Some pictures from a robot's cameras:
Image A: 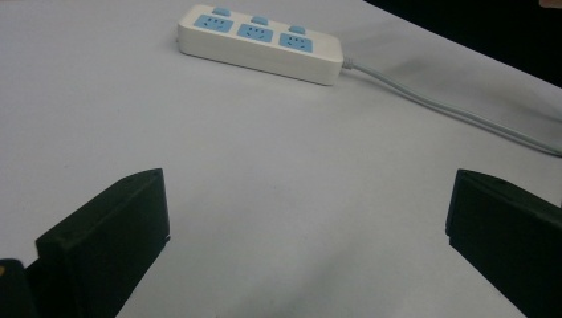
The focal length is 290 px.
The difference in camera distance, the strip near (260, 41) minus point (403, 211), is seven centimetres.
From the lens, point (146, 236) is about eight centimetres away.
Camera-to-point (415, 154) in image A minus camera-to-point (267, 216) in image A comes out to eight centimetres.
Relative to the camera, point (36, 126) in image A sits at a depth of nineteen centimetres.
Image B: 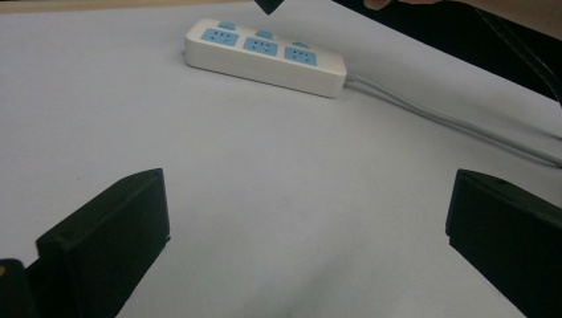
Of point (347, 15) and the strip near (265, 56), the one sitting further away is point (347, 15).
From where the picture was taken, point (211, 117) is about twenty-four centimetres away.
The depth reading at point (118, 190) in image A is eight centimetres.
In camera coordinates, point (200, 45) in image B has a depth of twenty-eight centimetres.
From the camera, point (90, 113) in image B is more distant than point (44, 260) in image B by sixteen centimetres.
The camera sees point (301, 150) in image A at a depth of twenty-three centimetres.
